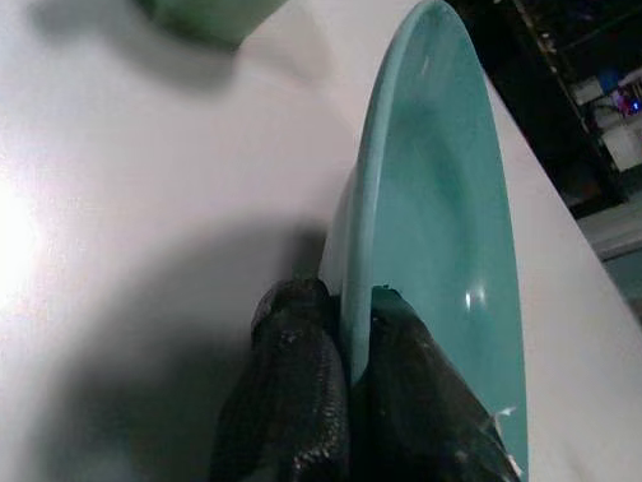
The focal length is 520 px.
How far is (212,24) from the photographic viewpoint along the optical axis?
0.20m

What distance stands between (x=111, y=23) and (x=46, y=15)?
0.077 ft

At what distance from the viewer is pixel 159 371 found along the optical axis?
0.14 meters

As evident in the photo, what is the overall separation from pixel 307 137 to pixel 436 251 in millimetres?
77

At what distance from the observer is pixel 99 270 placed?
13.4 cm

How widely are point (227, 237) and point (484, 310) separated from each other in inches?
4.91

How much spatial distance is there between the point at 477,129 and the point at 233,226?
0.10 metres

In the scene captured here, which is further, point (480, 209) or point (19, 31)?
point (480, 209)

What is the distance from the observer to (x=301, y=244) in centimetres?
20.4

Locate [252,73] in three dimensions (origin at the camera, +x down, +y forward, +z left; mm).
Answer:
(-73, 227, 30)

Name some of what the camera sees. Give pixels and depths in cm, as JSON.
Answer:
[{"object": "plate", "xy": [445, 209], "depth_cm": 22.0}]

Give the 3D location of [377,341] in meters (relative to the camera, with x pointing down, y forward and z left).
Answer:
(0.014, 0.073, -0.008)

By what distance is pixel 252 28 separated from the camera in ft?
0.73

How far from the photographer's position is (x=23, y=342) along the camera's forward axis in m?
0.11

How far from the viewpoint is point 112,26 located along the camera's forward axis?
173 millimetres

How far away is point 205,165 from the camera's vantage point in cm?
18.3

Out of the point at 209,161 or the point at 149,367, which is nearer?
the point at 149,367

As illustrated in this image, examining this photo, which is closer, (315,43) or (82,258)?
(82,258)
